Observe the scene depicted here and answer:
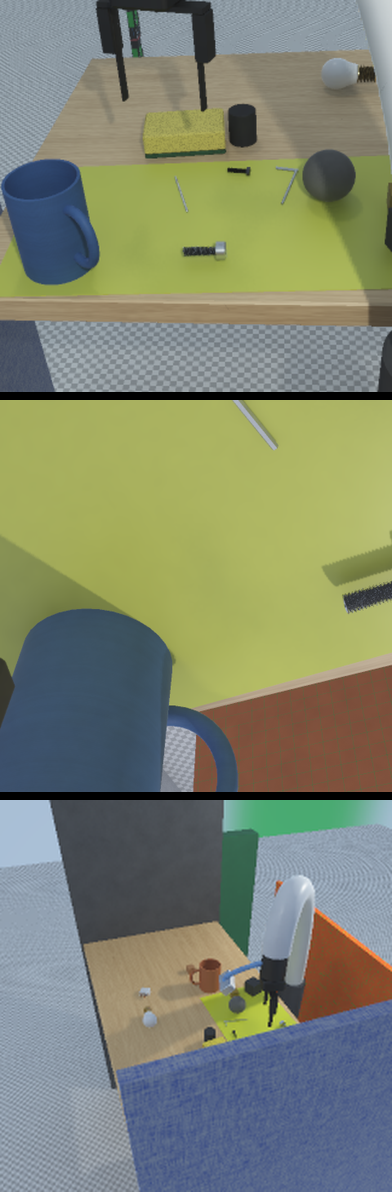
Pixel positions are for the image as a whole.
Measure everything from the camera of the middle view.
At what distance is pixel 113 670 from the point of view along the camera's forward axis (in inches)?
10.92

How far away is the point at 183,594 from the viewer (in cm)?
29.3

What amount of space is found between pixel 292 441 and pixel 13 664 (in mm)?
182

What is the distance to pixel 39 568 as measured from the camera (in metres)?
0.286

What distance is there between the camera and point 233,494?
0.256m

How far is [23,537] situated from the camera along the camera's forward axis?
0.276m

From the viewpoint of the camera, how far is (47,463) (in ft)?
0.824

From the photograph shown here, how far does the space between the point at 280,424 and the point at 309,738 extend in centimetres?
48.5

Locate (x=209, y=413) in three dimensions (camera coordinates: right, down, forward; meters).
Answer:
(0.005, -0.066, 0.234)

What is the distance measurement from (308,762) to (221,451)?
46.9 centimetres

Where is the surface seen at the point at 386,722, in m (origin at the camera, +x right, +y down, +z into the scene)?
(0.194, 0.129, 0.637)

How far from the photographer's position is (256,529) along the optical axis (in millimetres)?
267

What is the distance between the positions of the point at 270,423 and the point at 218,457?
0.024m

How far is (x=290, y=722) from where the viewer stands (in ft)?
2.250
